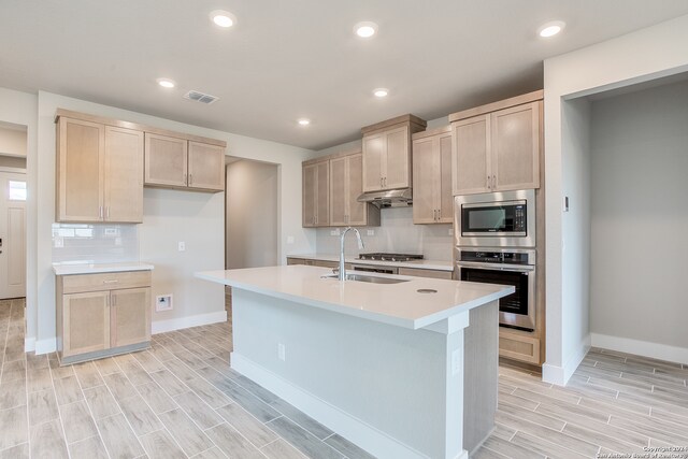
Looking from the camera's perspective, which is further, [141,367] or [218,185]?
[218,185]

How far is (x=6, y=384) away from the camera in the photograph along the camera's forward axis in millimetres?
2768

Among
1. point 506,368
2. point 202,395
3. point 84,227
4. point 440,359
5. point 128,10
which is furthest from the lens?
point 84,227

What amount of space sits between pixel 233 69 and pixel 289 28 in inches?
31.8

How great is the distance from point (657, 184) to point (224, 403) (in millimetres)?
4243

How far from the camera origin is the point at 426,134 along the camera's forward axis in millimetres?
3941

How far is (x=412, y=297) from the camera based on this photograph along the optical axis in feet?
5.76

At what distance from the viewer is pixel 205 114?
4082mm

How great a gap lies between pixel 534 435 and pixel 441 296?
3.72ft

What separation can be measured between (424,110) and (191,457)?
380cm

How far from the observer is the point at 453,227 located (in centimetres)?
385

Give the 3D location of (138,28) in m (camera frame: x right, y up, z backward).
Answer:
(-1.41, 1.38, -2.37)

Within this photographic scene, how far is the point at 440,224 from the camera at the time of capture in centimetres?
413

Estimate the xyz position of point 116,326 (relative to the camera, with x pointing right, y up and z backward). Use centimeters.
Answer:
(-224, -95, -341)

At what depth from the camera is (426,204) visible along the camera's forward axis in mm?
3969

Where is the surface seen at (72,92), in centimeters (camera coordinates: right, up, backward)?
(-271, 136, -346)

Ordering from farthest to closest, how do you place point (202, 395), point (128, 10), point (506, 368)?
point (506, 368) > point (202, 395) > point (128, 10)

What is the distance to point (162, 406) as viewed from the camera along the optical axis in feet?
7.98

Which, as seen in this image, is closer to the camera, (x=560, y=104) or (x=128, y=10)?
(x=128, y=10)

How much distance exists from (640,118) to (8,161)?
9.16m

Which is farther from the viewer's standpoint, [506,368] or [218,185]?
[218,185]

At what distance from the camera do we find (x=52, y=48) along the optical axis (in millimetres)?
2627

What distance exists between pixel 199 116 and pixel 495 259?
3.65 m
